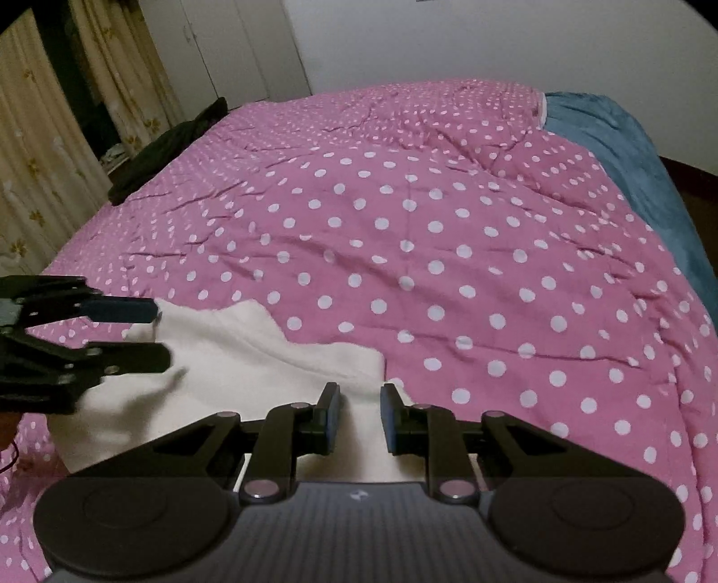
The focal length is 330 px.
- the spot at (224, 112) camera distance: 40.0 in
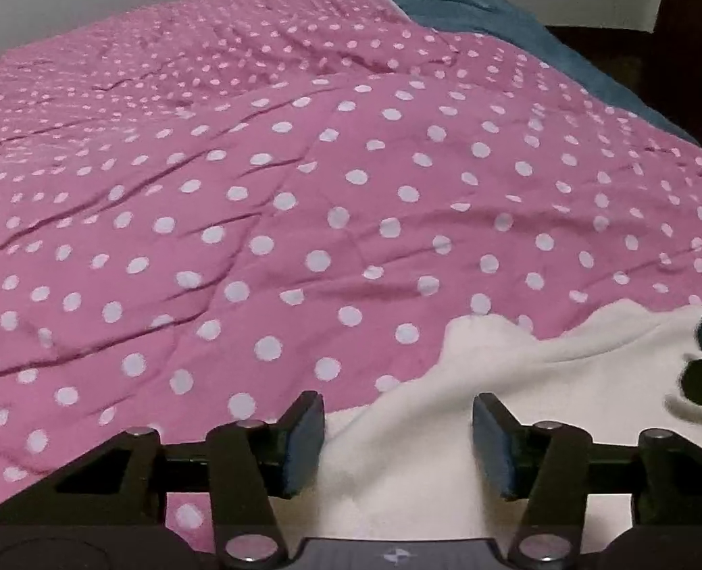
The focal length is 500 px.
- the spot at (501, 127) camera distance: 10.5 in
